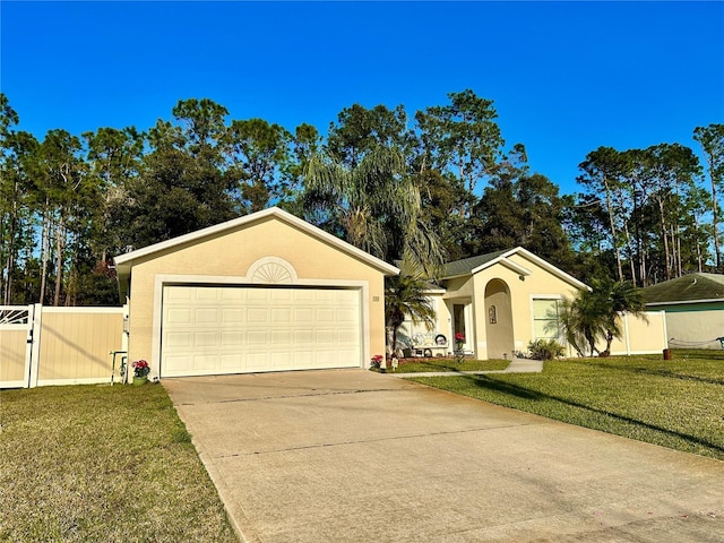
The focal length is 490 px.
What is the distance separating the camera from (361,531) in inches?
136

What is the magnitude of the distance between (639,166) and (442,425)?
42.2 meters

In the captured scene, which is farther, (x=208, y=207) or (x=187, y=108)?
(x=187, y=108)

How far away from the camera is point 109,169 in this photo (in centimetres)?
3509

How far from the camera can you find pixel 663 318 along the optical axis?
768 inches

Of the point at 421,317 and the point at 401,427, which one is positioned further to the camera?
the point at 421,317

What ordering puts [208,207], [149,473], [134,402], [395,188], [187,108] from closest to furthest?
[149,473] < [134,402] < [395,188] < [208,207] < [187,108]

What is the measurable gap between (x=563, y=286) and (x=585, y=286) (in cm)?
80

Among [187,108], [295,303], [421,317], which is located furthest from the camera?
[187,108]

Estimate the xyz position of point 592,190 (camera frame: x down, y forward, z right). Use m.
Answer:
(-7.11, 43.12, 20.23)

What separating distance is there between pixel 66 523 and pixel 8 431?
3.95 meters

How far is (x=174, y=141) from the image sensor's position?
112 ft

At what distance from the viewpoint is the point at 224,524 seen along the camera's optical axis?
357 centimetres

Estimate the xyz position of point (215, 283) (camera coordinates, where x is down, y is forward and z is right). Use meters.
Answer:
(0.30, 12.25, -3.66)

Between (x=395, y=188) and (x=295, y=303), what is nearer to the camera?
(x=295, y=303)

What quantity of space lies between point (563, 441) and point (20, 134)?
37.9 metres

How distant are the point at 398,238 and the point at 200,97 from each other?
22961 mm

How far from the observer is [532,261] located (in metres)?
18.2

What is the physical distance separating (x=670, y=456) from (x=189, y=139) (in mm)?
35481

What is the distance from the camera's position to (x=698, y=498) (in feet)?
13.4

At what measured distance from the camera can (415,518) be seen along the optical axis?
12.1 feet

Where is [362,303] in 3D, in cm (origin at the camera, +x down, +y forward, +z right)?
(90, 1374, 2)

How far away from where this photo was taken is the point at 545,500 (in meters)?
4.05
